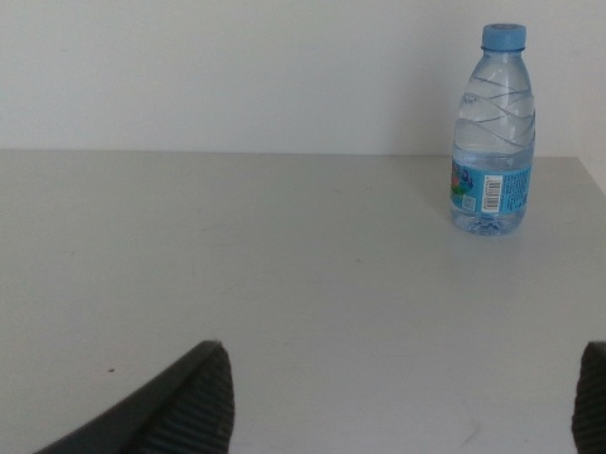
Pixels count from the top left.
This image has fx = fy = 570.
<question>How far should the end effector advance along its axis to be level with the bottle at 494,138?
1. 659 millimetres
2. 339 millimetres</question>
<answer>2.</answer>
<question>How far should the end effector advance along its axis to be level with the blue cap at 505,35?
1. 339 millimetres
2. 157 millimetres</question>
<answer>1.</answer>
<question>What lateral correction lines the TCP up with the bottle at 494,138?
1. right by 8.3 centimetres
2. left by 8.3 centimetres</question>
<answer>1.</answer>
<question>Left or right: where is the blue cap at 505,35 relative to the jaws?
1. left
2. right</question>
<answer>2.</answer>
